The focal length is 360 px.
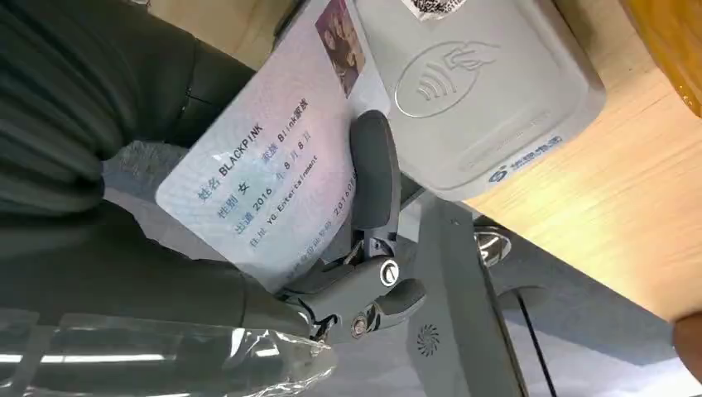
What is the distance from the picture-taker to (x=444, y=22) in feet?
0.417

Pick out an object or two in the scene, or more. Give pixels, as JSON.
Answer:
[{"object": "pale grey card reader", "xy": [475, 92]}, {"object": "ID card", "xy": [274, 177]}]

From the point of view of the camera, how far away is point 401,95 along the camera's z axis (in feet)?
0.483
